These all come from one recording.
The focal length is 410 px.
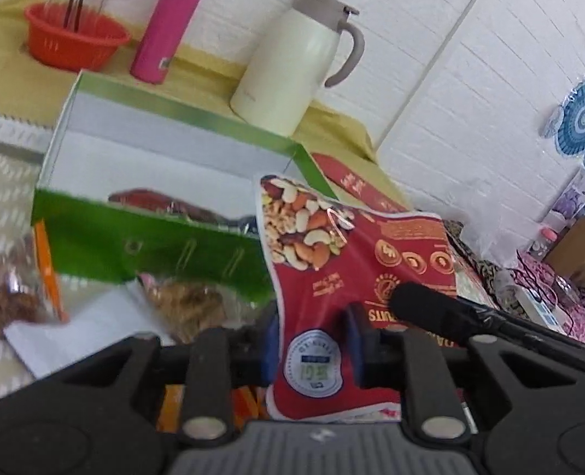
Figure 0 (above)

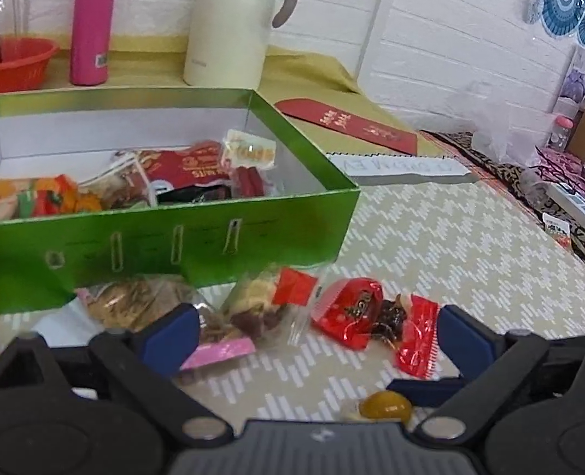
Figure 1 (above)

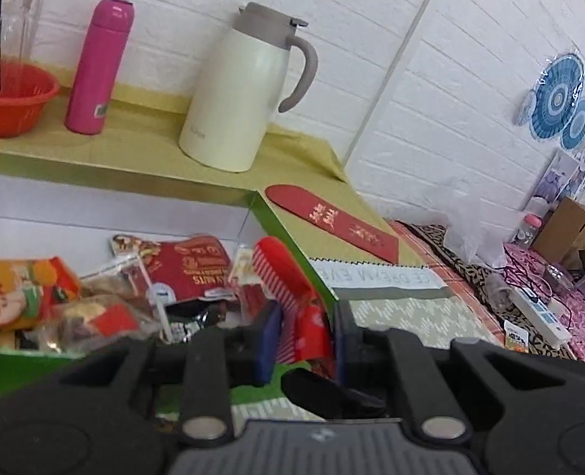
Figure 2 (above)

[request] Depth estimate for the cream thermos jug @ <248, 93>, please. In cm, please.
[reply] 58 cm
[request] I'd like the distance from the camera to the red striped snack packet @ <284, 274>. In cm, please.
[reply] 16 cm
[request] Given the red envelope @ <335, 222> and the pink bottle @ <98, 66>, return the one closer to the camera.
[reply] The pink bottle
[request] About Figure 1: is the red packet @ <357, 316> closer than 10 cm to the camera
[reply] No
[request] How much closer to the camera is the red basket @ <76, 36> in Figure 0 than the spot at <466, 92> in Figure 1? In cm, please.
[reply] 54 cm
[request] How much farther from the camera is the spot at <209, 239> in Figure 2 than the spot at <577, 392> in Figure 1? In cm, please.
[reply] 37 cm
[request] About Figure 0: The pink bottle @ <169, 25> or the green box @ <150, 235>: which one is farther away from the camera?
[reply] The pink bottle
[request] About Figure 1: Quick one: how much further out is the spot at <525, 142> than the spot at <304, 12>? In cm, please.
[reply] 24 cm
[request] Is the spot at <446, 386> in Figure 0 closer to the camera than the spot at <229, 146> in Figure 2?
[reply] Yes
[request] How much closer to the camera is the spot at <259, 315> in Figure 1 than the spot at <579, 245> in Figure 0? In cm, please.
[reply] 110 cm
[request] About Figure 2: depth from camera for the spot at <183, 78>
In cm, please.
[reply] 64 cm
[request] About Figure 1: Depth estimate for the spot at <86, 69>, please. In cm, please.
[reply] 52 cm
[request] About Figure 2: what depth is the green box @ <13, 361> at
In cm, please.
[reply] 16 cm
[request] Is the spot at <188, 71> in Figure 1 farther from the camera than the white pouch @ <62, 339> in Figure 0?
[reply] Yes
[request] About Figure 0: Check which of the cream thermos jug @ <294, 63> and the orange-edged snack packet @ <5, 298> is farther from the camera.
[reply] The cream thermos jug
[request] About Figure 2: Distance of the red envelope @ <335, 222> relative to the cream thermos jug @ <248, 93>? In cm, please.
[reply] 24 cm
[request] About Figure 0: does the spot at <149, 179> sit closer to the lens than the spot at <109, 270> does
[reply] No
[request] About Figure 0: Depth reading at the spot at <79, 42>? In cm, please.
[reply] 45 cm
